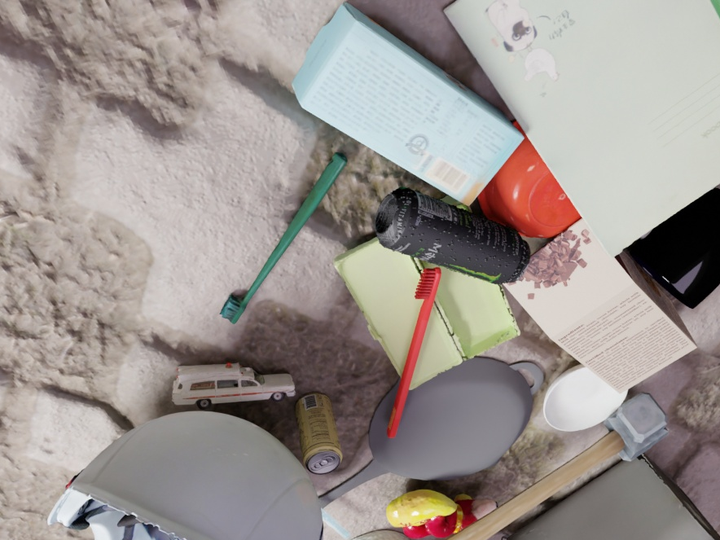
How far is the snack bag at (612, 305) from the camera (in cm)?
73.6
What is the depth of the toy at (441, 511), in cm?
89.8
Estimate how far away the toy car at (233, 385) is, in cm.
71.4
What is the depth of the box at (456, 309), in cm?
71.9
